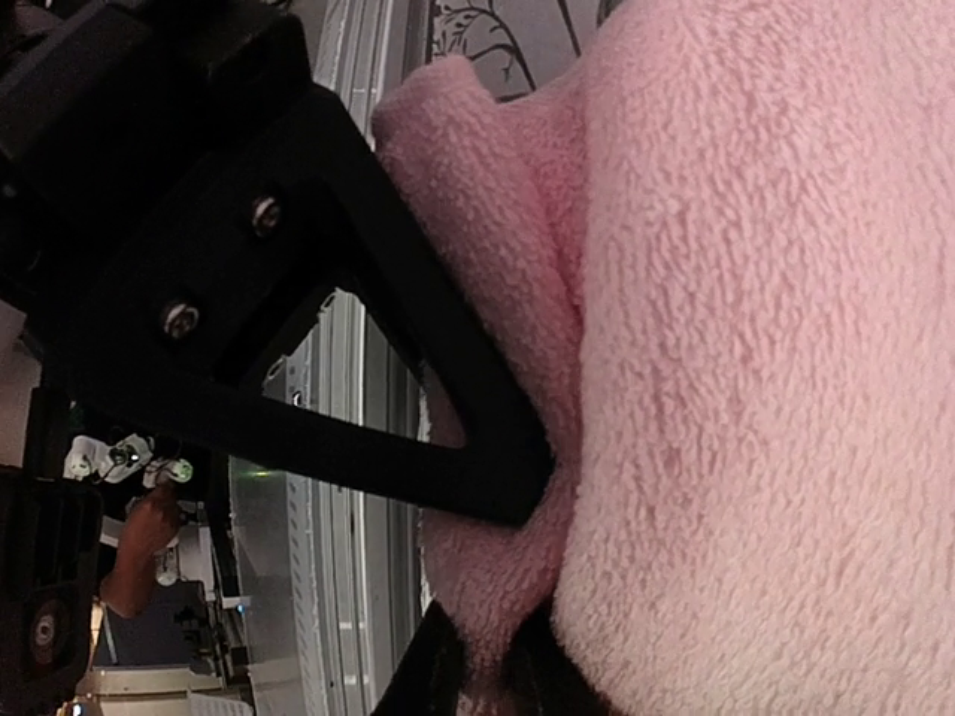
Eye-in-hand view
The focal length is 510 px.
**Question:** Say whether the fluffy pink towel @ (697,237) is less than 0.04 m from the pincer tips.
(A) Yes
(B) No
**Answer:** (B) No

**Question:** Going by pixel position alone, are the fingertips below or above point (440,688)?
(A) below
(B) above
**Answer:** (B) above

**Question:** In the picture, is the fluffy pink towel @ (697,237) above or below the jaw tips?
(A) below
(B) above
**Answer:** (B) above

